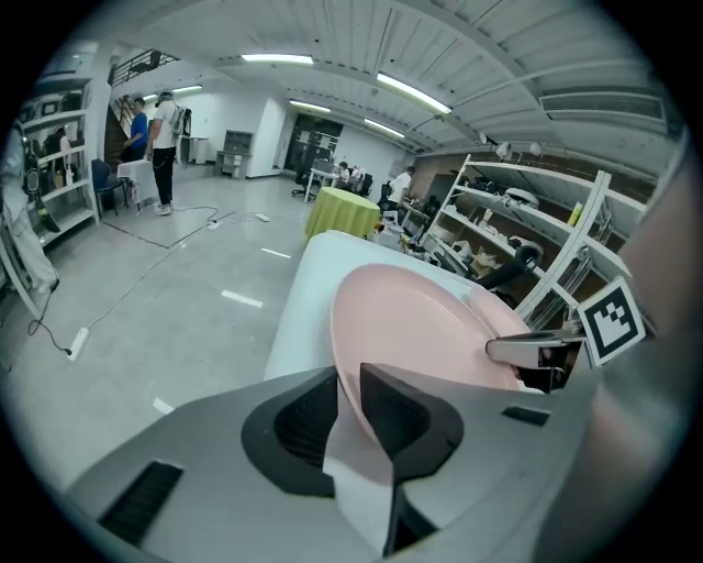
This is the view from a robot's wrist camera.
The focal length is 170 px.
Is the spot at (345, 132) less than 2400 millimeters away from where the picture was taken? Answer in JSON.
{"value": false}

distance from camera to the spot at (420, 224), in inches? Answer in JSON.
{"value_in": 168.6}

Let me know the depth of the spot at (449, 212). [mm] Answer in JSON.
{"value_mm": 2241}

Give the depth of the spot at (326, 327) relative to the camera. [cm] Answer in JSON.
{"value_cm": 17.5}

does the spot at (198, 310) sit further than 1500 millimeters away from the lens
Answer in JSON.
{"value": false}

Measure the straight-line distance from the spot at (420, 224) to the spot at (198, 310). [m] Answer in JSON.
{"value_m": 4.826}

